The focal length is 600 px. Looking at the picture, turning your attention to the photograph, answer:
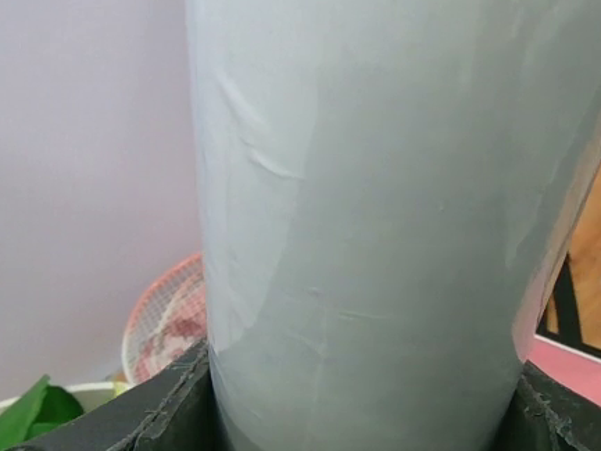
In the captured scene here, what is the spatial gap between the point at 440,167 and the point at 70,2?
2.083 feet

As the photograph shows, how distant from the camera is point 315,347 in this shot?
3.34 inches

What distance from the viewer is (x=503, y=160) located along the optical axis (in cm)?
6.9

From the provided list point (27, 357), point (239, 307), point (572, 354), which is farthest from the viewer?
point (27, 357)

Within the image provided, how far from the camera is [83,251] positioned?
0.684m

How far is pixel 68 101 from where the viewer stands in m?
0.641

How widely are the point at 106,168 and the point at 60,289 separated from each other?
0.467 ft

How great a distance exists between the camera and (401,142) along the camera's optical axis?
6.8 cm

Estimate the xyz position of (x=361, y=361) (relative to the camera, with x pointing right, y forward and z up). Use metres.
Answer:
(0.009, 0.084, -0.019)

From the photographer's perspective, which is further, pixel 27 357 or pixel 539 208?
pixel 27 357

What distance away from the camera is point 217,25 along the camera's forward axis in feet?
0.236

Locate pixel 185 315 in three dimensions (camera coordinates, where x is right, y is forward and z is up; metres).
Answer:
(-0.127, 0.680, -0.102)

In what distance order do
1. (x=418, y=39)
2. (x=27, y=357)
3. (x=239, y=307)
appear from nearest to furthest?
(x=418, y=39) → (x=239, y=307) → (x=27, y=357)

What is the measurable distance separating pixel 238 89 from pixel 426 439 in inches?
2.40

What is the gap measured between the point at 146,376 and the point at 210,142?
57.6 cm

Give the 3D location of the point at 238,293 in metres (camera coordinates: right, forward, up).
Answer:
(-0.009, 0.089, -0.010)

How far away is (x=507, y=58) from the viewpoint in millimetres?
63

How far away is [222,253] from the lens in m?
0.088

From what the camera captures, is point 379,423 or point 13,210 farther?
point 13,210

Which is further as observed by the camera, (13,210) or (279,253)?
(13,210)

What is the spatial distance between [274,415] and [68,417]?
50.2 cm

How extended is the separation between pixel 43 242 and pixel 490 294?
65.2 cm

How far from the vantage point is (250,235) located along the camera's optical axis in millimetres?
81
